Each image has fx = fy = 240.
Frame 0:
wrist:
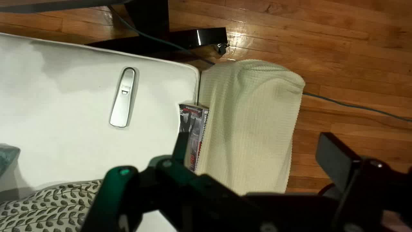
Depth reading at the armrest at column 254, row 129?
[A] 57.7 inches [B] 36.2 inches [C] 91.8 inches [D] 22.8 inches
[D]
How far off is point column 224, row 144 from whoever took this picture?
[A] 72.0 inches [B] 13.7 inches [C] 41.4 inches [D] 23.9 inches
[D]
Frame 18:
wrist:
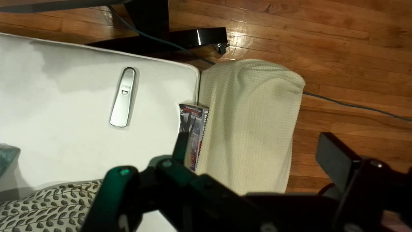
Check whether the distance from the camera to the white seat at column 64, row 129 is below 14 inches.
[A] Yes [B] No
[B]
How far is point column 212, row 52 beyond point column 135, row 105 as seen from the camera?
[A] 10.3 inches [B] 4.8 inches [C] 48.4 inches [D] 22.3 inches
[D]
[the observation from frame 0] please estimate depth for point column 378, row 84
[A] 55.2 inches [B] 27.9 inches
[A]
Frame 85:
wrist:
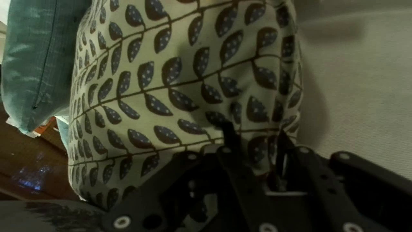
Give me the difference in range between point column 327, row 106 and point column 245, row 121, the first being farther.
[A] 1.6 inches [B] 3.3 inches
[B]
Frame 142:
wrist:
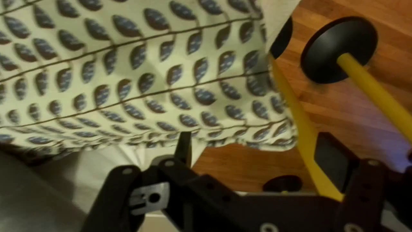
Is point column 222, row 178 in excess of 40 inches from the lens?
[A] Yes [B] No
[A]
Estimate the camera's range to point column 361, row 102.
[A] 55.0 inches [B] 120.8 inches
[A]
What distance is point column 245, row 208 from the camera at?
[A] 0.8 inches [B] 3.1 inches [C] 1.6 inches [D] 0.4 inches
[B]
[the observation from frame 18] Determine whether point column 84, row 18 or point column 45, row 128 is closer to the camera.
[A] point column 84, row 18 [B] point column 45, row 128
[B]
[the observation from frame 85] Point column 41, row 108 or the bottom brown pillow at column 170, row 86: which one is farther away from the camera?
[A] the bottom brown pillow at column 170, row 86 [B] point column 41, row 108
[B]
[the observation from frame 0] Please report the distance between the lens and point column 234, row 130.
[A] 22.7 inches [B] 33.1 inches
[A]
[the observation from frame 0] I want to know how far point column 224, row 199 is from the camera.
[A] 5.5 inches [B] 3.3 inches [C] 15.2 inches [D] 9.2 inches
[B]
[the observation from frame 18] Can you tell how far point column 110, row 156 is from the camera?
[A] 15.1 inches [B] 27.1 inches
[B]
